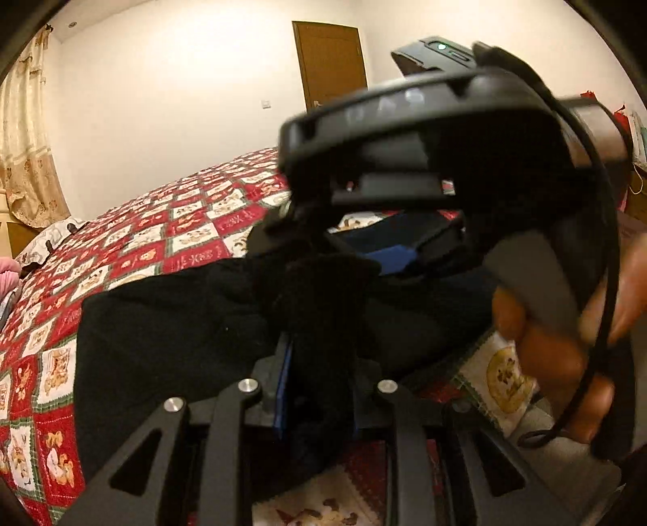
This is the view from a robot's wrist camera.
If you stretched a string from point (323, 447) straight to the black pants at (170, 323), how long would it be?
About 13.4 cm

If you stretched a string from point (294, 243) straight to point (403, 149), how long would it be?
About 6.3 cm

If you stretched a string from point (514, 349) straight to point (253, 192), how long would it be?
About 49.6 cm

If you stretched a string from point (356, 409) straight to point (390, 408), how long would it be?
About 1.1 cm

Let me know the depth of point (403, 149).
About 5.9 cm

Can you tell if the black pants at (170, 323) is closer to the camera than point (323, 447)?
No

